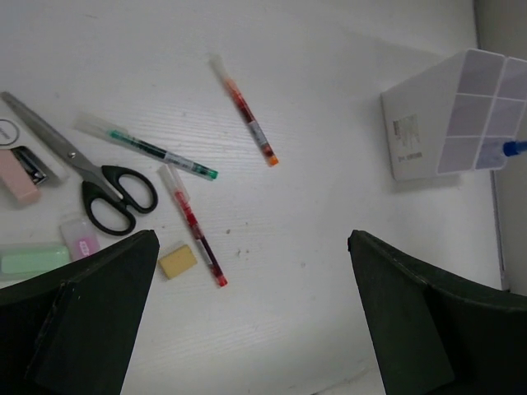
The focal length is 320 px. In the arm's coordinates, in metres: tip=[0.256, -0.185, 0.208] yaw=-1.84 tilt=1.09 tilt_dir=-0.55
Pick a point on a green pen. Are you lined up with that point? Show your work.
Green pen: pixel (88, 123)
Spot straight below the gripper: (165, 241)
Gap right in the picture ≈ -0.075 m
Gap up in the picture ≈ 0.110 m
Picture right, in the arm's axes = (cos(yaw), sin(yaw)) = (cos(-1.84), sin(-1.84)) = (-0.266, -0.964)
Picture up, in the arm's axes = (-sin(yaw), cos(yaw)) = (0.964, -0.266)
Move = gap right × picture right + gap up × picture up = -0.075 × (-0.266, -0.964) + 0.110 × (0.964, -0.266) = (0.126, 0.043) m
New position = tip + move = (0.256, -0.185) + (0.126, 0.043) = (0.382, -0.142) m
Distance to move = √(0.126² + 0.043²) = 0.133 m
Lined up (within 0.02 m)? 0.133 ≥ 0.02, so no
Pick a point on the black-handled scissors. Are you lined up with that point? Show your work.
Black-handled scissors: pixel (97, 177)
Spot straight below the gripper: (165, 241)
Gap right in the picture ≈ -0.064 m
Gap up in the picture ≈ 0.059 m
Picture right, in the arm's axes = (cos(yaw), sin(yaw)) = (cos(-1.84), sin(-1.84)) = (-0.266, -0.964)
Picture up, in the arm's axes = (-sin(yaw), cos(yaw)) = (0.964, -0.266)
Move = gap right × picture right + gap up × picture up = -0.064 × (-0.266, -0.964) + 0.059 × (0.964, -0.266) = (0.074, 0.046) m
New position = tip + move = (0.256, -0.185) + (0.074, 0.046) = (0.330, -0.139) m
Distance to move = √(0.074² + 0.046²) = 0.087 m
Lined up (within 0.02 m)? 0.087 ≥ 0.02, so no
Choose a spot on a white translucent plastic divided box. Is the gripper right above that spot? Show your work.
White translucent plastic divided box: pixel (450, 117)
Spot straight below the gripper: (165, 241)
Gap right in the picture ≈ 0.330 m
Gap up in the picture ≈ 0.157 m
Picture right, in the arm's axes = (cos(yaw), sin(yaw)) = (cos(-1.84), sin(-1.84)) = (-0.266, -0.964)
Picture up, in the arm's axes = (-sin(yaw), cos(yaw)) = (0.964, -0.266)
Move = gap right × picture right + gap up × picture up = 0.330 × (-0.266, -0.964) + 0.157 × (0.964, -0.266) = (0.064, -0.360) m
New position = tip + move = (0.256, -0.185) + (0.064, -0.360) = (0.320, -0.545) m
Distance to move = √(0.064² + (-0.360)²) = 0.366 m
Lined up (within 0.02 m)? 0.366 ≥ 0.02, so no
